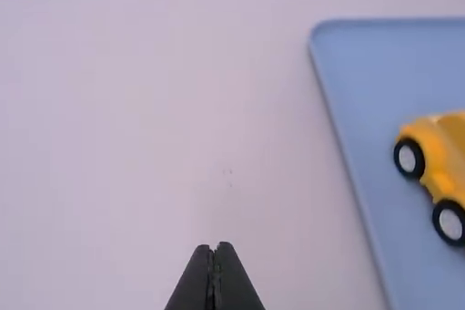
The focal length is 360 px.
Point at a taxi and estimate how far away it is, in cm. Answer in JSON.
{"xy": [458, 184], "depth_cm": 21.3}
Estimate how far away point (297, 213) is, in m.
0.23
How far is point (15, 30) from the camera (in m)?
0.38
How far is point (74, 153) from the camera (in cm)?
26.8
